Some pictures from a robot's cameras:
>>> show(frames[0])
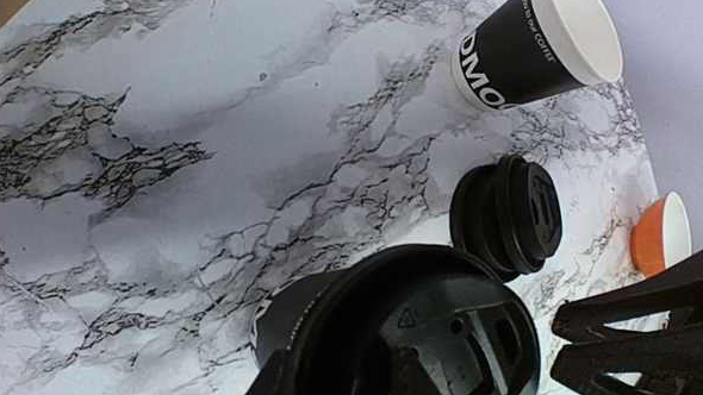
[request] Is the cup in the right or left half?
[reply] Right
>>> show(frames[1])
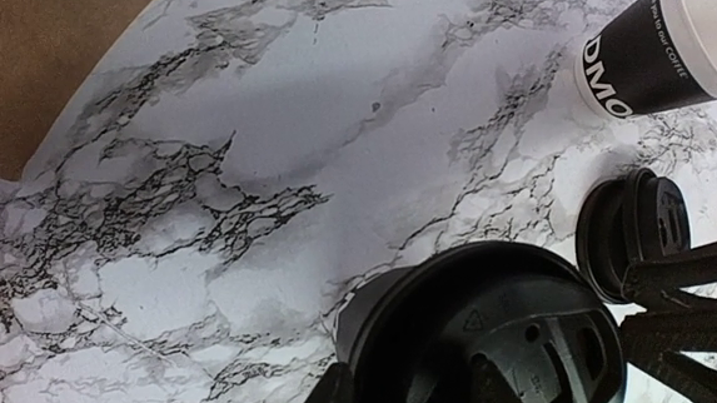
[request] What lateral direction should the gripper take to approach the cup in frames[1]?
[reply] Right
